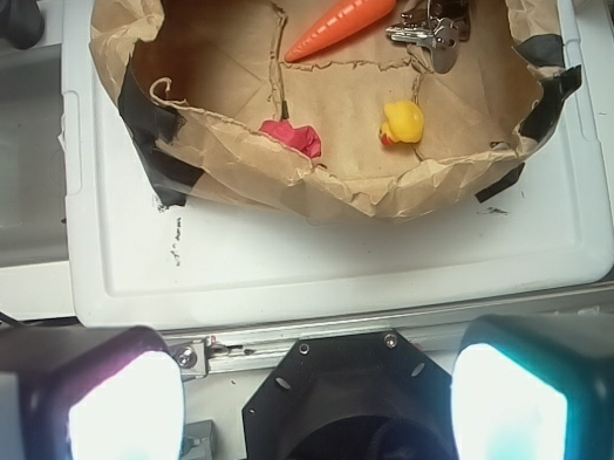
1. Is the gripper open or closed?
The gripper is open.
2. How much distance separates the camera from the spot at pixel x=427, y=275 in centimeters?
28.9cm
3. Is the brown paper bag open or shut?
The brown paper bag is open.
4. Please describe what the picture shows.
The picture shows an open brown paper bag with black tape on its torn edges, resting on a white plastic surface and holding an orange toy carrot, a yellow rubber duck, some keys and a crumpled pinkish-red item, with parts of a gripper visible in the foreground.
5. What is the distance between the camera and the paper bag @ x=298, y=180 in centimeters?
16.7cm
